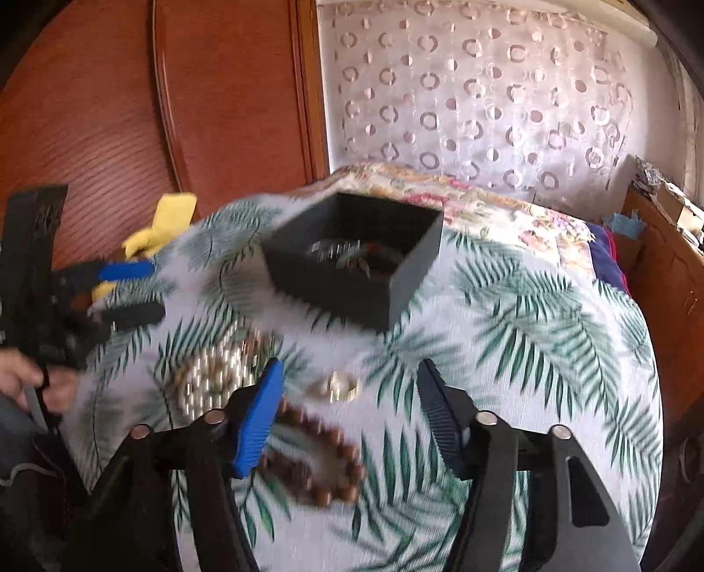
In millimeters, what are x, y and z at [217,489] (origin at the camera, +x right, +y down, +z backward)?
(-32, 46, -46)

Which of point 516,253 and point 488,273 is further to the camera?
point 516,253

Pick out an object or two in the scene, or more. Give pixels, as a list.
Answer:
- small gold ring [341, 386]

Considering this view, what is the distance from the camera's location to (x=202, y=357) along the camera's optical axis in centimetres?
18.6

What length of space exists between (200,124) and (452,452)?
108.3 cm

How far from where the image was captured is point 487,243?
0.300 m

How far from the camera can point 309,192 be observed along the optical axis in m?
1.102

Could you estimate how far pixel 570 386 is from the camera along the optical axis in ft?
0.500

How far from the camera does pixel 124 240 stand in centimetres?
64.7

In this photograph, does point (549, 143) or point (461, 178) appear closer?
point (549, 143)

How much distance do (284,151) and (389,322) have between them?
4.005 ft

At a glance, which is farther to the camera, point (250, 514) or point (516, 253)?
point (516, 253)

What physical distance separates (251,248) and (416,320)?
0.227m

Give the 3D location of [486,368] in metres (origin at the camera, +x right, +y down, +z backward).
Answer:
(0.101, 0.053, -0.180)

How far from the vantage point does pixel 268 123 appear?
982mm

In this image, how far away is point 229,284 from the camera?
10.94 inches

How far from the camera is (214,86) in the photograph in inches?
26.56

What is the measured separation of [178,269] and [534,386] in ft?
1.349
